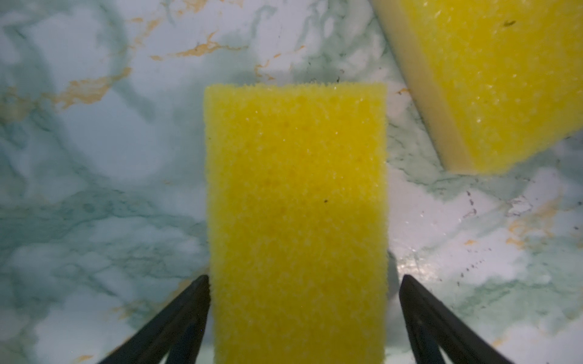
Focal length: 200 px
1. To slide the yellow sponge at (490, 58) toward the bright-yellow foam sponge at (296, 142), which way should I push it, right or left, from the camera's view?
left
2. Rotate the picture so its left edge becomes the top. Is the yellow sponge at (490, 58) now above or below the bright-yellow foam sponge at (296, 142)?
below
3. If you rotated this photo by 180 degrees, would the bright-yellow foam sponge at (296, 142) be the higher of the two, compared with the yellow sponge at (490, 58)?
yes
